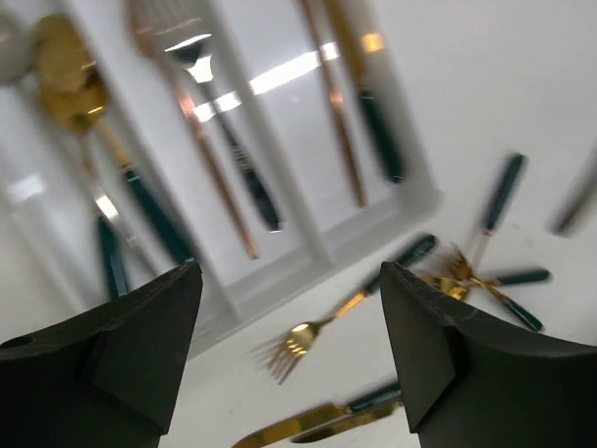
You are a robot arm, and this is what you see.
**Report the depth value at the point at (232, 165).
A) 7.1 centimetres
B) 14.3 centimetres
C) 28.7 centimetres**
C

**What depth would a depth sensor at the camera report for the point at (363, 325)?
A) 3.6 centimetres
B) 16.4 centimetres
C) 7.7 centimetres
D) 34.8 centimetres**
D

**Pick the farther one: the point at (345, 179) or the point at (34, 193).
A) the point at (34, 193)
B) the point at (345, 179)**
B

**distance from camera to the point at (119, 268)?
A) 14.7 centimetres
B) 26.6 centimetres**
B

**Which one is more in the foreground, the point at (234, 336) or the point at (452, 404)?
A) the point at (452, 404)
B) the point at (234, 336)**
A

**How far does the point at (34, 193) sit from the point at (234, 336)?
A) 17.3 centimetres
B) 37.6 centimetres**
A

